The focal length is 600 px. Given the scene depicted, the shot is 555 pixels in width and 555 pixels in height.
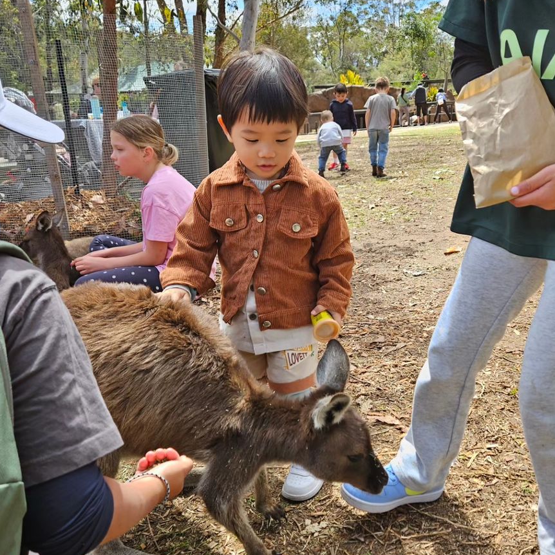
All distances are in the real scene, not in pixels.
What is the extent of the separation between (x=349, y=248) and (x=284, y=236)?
345 millimetres

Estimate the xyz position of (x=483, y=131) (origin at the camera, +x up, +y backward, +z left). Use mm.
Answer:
(421, -1748, -597)

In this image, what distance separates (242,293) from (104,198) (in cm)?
476

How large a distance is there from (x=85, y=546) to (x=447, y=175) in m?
10.1

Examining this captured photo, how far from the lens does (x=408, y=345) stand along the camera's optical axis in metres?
3.86

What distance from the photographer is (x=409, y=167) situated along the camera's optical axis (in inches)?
473

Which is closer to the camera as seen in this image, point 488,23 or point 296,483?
point 488,23

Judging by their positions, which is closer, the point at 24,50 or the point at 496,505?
the point at 496,505

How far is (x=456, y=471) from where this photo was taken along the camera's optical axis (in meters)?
2.62

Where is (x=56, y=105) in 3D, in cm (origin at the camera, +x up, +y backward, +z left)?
(189, -674, 243)

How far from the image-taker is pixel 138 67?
7.09 m

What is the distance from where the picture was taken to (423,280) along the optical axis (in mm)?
5123

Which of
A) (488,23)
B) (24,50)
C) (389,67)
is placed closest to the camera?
(488,23)

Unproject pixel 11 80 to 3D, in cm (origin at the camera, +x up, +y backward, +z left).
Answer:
(199, -621, 270)

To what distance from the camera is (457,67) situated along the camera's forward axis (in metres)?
1.99

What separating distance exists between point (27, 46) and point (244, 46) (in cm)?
366

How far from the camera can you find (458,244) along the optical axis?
19.7 ft

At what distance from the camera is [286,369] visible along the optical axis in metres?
2.67

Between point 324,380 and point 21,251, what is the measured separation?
151cm

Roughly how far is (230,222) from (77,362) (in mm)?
1511

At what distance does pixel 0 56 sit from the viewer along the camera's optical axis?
616 centimetres

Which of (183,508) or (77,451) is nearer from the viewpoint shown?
(77,451)

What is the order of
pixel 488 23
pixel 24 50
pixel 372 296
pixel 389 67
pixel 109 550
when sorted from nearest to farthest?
pixel 488 23 → pixel 109 550 → pixel 372 296 → pixel 24 50 → pixel 389 67
